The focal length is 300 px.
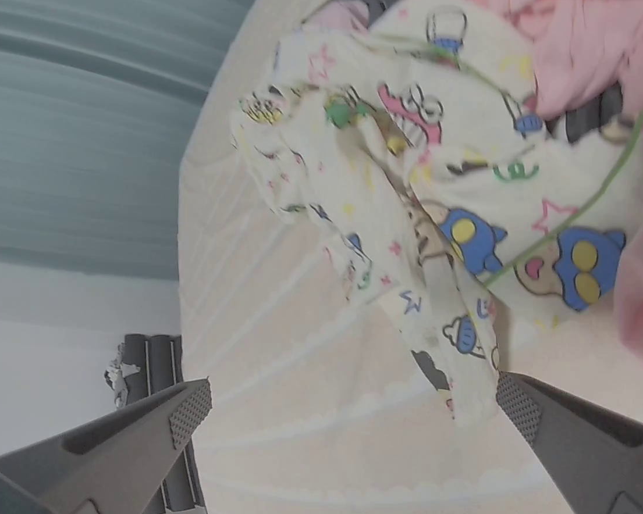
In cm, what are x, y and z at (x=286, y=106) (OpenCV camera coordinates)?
(-3.3, -13.4, 24.9)

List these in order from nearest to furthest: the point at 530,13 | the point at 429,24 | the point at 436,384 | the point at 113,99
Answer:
the point at 530,13
the point at 429,24
the point at 436,384
the point at 113,99

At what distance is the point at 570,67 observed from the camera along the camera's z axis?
3.73 inches

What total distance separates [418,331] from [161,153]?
5.521ft

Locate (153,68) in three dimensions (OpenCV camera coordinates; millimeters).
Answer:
(-753, -802, 1076)

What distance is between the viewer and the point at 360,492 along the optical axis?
22.5 cm

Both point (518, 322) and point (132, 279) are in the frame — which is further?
point (132, 279)

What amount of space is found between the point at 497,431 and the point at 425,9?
25.1cm

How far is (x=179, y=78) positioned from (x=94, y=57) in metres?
0.39

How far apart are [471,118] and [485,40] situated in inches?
1.71

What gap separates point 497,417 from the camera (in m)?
0.15

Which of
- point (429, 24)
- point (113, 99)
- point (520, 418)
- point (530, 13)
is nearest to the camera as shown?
point (520, 418)

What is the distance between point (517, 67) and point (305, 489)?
0.41m

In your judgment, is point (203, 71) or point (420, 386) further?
point (203, 71)

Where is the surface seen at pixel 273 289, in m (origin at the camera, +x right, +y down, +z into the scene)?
(-0.061, 0.041, 0.382)

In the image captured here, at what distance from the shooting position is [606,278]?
0.10 metres

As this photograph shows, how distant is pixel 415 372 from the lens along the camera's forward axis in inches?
7.93

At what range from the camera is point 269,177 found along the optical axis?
0.29 m

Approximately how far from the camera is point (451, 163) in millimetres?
148

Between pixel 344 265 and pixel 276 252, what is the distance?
0.14 meters

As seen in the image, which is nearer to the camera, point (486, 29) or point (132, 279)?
point (486, 29)

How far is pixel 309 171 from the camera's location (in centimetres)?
21.3

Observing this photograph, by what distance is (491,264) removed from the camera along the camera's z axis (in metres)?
0.14
